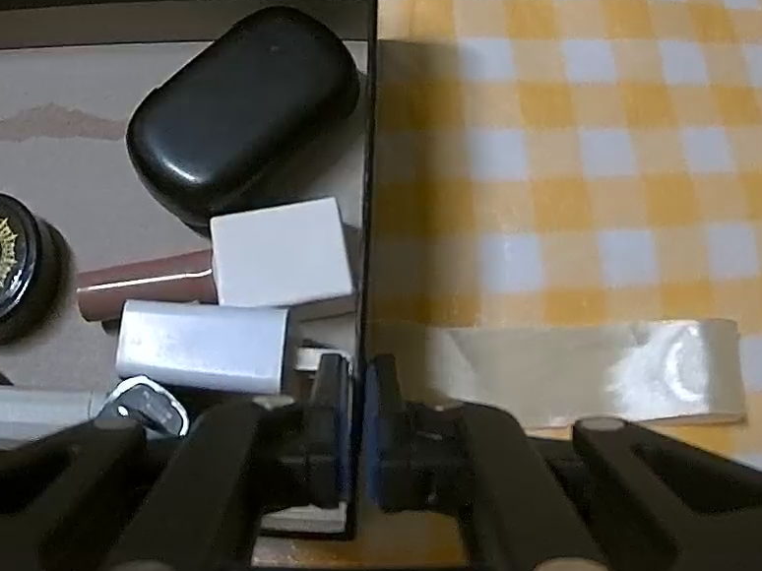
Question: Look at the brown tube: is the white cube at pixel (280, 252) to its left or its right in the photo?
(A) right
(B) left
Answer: A

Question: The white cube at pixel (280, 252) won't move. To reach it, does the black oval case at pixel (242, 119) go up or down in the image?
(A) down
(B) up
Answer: A

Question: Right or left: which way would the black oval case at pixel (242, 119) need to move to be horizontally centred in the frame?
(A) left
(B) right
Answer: B

